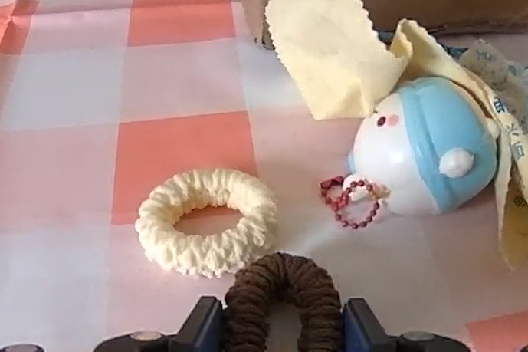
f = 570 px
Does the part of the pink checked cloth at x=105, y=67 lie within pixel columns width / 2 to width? no
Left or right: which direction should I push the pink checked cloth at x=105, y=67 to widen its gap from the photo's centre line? left
